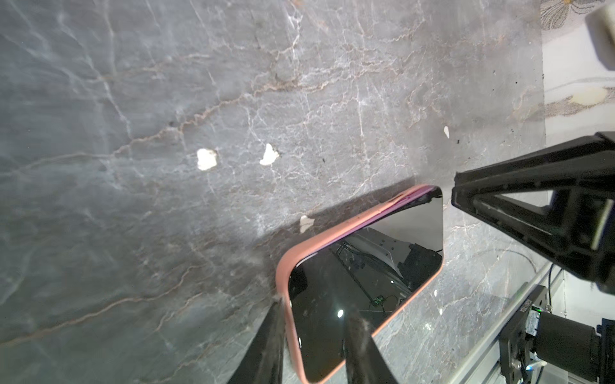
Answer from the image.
The real-world distance between the phone case at <282, 282> and point <96, 299> is approximately 6.8 cm.
The real-world distance between point <193, 188> and point <194, 307> is approximately 4.8 cm.
The real-world distance between point <313, 365> and point <182, 240> is approximately 8.8 cm.
The real-world distance between point <487, 25> and point <184, 77> is approximately 37.0 cm.
The estimated depth of the phone case at <282, 282> from the camera is 10.3 cm.
Point <193, 188> has a depth from the camera of 9.3 cm.
